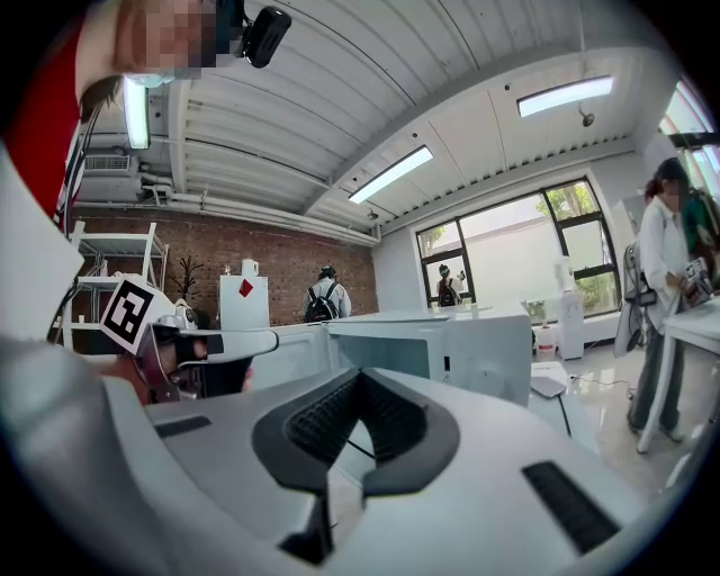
For this image, is the camera closer to the spot at x=496, y=215 or not, when compared with the spot at x=339, y=156?
A: Yes
B: No
=> B: No
Check which of the spot at x=289, y=189 and the spot at x=377, y=255 is farther from the camera.
A: the spot at x=289, y=189
B: the spot at x=377, y=255
=> B: the spot at x=377, y=255
Is it the spot at x=414, y=255 or the spot at x=479, y=233 that's farther from the camera?
A: the spot at x=479, y=233
B: the spot at x=414, y=255
=> B: the spot at x=414, y=255
please estimate depth for the spot at x=379, y=250
A: 365cm
B: 191cm
C: 699cm
=> A: 365cm
Estimate the real-world distance between the spot at x=414, y=255 and the spot at x=377, y=255.
A: 90cm
B: 61cm
=> A: 90cm
